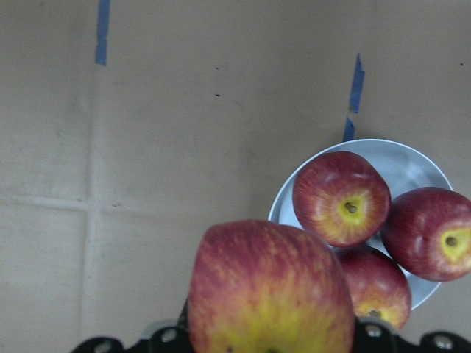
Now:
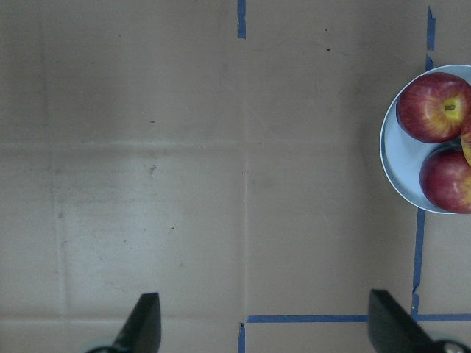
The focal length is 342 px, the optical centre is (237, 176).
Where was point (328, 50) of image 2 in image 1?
[217, 95]
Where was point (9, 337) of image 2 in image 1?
out of view
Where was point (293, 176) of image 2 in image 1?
[157, 252]
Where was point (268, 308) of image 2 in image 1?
out of view
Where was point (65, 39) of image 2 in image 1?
out of view
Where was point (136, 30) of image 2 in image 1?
out of view
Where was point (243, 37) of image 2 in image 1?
[103, 64]
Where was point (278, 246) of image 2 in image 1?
[131, 337]
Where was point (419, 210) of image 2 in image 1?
hidden
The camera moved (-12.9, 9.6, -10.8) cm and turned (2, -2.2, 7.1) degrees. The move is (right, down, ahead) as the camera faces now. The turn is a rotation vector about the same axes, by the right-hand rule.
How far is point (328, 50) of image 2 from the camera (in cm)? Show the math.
In image 1: (217, 95)
Lens distortion: small
Without the rotation = (217, 95) rotated by (-2, 2.2, -7.1) degrees = (221, 110)
Parallax in x = 221 - 328 = -107 px
Pixels from centre = 221 - 237 = -16 px
Depth = (focal length * move right - pixels from centre * move ahead) / parallax = (342 * (-12.9) - (-16) * (-10.8)) / (-107) = (-4411.8 - 172.8) / (-107) = -4584.6 / (-107) = 42.8 cm
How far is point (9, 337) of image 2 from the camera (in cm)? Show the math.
In image 1: out of view, so can't triangulate
Depth: about 47.8 cm
